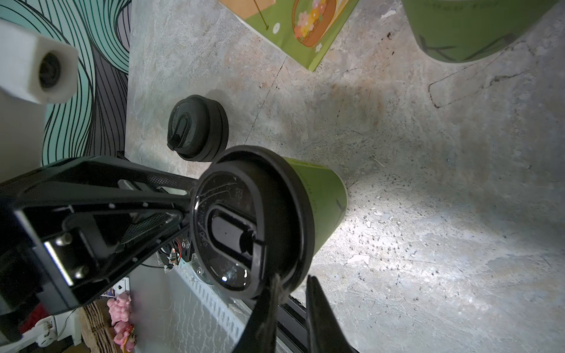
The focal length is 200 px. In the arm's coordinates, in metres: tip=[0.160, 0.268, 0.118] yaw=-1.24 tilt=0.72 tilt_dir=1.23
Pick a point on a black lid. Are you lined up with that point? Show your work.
Black lid: at (252, 211)
Spot straight below the gripper: (294, 282)
Error right in the image: about -0.019 m
Error up in the image: about 0.033 m
Image right, in the arm's axes = (cos(yaw), sin(yaw)) = (cos(-1.24), sin(-1.24)) = (0.325, -0.946)
Image up, in the arm's axes = (-sin(yaw), cos(yaw)) = (0.946, 0.325)
Move = error right * image right + error up * image up = -0.019 * (0.325, -0.946) + 0.033 * (0.946, 0.325) = (0.025, 0.029) m
Target = tip + move = (0.160, 0.268) + (0.025, 0.029) = (0.185, 0.297) m
Distance to move = sqrt(0.025^2 + 0.029^2) = 0.038 m
Lined up (within 0.02 m)? 0.038 >= 0.02, so no
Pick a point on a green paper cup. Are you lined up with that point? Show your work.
Green paper cup: at (462, 31)
Spot straight below the gripper: (294, 282)
Error right in the image: about 0.064 m
Error up in the image: about 0.116 m
Image right, in the arm's axes = (cos(yaw), sin(yaw)) = (cos(-1.24), sin(-1.24)) = (0.325, -0.946)
Image up, in the arm's axes = (-sin(yaw), cos(yaw)) = (0.946, 0.325)
Move = error right * image right + error up * image up = 0.064 * (0.325, -0.946) + 0.116 * (0.946, 0.325) = (0.131, -0.023) m
Target = tip + move = (0.160, 0.268) + (0.131, -0.023) = (0.291, 0.245) m
Distance to move = sqrt(0.131^2 + (-0.023)^2) = 0.133 m
Lined up (within 0.02 m)? 0.133 >= 0.02, so no
